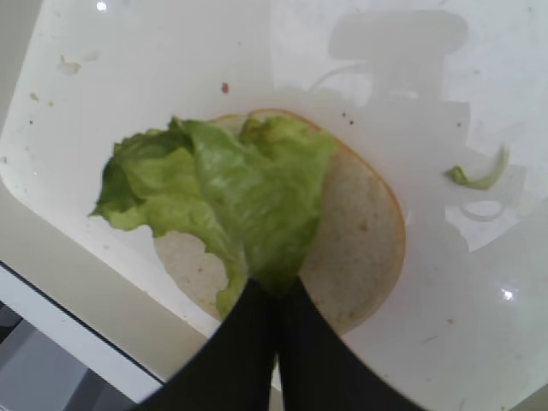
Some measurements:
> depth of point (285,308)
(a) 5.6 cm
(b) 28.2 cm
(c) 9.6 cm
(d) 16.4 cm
(c) 9.6 cm
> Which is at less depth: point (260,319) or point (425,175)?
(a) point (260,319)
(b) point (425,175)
(a) point (260,319)
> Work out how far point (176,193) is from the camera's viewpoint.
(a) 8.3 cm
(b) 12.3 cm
(b) 12.3 cm
